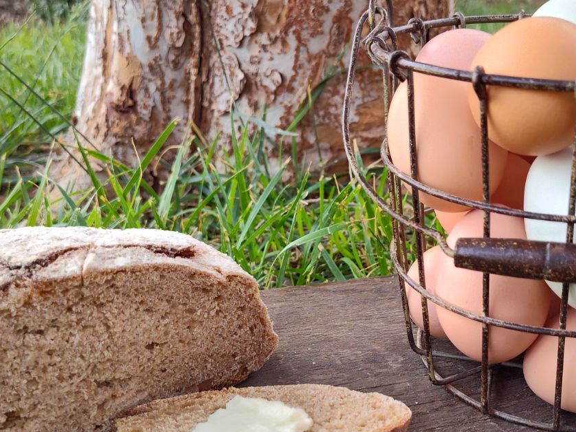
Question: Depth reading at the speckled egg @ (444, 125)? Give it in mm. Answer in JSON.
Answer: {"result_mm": 325}

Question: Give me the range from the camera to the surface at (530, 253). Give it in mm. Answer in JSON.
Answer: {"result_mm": 300}

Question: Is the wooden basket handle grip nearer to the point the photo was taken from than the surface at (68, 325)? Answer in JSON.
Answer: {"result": true}

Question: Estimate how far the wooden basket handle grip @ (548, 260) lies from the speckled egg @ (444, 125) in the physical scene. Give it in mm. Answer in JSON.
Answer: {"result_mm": 61}

